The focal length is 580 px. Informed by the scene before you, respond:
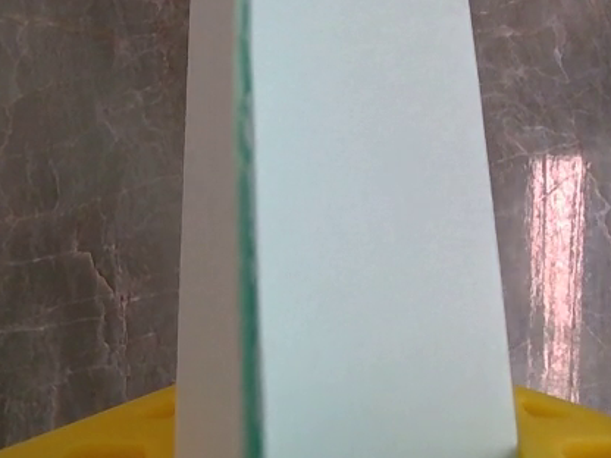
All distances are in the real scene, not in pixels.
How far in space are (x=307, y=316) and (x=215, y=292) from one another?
0.037 feet

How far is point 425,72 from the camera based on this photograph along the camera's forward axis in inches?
2.95

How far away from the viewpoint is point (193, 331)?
2.77 inches

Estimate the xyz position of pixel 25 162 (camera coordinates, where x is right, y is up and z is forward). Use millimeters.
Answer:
(-93, 22, 197)

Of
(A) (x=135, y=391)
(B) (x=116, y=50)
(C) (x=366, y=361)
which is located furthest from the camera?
(B) (x=116, y=50)

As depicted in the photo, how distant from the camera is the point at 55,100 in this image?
202 millimetres

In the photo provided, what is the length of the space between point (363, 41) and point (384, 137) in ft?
0.043

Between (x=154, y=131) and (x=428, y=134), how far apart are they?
146mm

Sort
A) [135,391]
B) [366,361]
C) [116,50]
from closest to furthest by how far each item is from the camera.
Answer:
[366,361] < [135,391] < [116,50]

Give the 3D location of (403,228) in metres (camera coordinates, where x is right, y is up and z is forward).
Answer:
(0.012, 0.000, 0.069)

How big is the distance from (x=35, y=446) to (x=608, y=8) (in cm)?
24.3

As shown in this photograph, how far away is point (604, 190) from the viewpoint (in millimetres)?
204

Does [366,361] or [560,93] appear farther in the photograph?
[560,93]

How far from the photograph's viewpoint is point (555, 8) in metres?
0.220

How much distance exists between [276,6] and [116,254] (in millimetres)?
138

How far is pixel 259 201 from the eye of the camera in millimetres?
66

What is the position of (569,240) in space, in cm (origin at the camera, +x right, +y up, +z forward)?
(9.4, -0.4, 19.9)

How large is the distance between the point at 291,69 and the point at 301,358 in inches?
1.34

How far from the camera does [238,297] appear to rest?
6.4 centimetres

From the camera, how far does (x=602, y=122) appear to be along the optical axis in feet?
0.688

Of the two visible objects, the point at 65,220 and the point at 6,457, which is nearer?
the point at 6,457

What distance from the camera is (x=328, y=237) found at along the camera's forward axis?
67 millimetres
